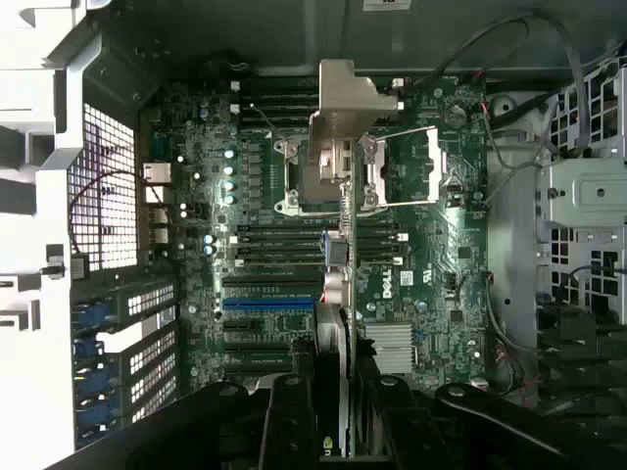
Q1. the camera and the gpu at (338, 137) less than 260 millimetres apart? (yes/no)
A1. yes

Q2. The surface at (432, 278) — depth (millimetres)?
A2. It's roughly 349 millimetres from the lens.

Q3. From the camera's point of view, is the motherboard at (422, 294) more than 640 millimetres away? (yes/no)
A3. no

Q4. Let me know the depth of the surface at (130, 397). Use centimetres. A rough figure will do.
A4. Roughly 26 centimetres.

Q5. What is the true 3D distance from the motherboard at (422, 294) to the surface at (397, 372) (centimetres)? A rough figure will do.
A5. Looks like 7 centimetres.

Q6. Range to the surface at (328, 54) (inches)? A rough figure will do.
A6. About 12 inches.

